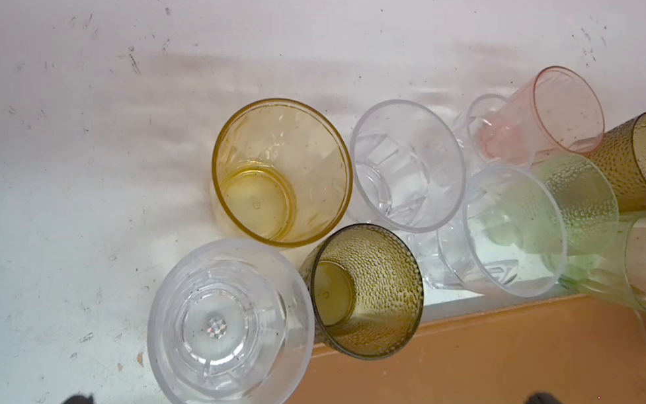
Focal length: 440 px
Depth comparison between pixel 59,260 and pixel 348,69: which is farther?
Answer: Pixel 348,69, I'd say.
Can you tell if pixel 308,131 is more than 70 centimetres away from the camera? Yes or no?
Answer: No.
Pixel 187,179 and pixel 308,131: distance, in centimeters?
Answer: Roughly 10.3 centimetres in a straight line.
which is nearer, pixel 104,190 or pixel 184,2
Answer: Going with pixel 104,190.
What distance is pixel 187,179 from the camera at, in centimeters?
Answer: 32.1 centimetres, roughly.
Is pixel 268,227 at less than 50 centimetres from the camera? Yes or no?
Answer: Yes.
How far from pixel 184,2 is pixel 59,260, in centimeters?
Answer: Straight line: 20.7 centimetres.
